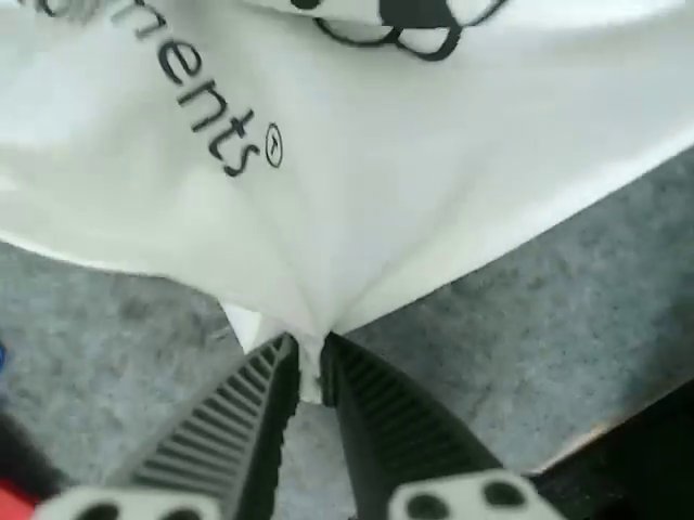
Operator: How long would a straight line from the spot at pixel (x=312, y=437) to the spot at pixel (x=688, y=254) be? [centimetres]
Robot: approx 18.6 centimetres
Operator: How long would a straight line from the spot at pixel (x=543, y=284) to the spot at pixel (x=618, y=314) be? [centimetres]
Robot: approx 4.0 centimetres
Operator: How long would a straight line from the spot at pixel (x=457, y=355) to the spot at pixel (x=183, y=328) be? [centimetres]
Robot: approx 12.3 centimetres
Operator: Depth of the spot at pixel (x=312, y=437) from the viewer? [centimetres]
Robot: It's roughly 23.6 centimetres from the lens.
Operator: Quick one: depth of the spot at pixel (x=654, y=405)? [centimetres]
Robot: Roughly 24.4 centimetres from the viewpoint.
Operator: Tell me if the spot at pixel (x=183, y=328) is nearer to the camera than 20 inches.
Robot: Yep
